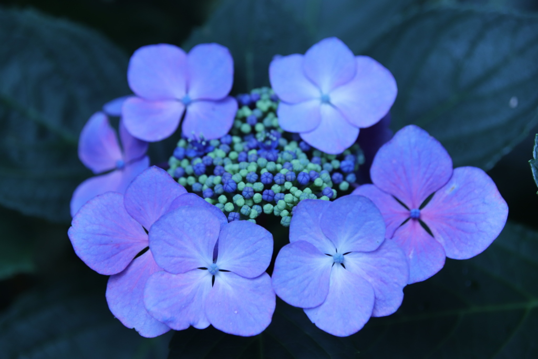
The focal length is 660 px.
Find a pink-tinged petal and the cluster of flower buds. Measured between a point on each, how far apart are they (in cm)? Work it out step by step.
Pink-tinged petal: at (466, 213), depth ~ 16.2 cm
Cluster of flower buds: at (262, 164), depth ~ 17.2 cm
Difference in the image plane ~ 5.1 cm
Depth difference = 17.2 - 16.2 = 1.0 cm
Straight-line distance = sqrt(difference in the image plane**2 + depth difference**2) = sqrt(5.1**2 + 1.0**2) = 5.2 cm
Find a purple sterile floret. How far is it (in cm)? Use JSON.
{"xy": [126, 239], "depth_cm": 16.3}
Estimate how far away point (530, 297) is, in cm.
21.1
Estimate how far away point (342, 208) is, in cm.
15.2
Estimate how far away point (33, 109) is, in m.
0.229
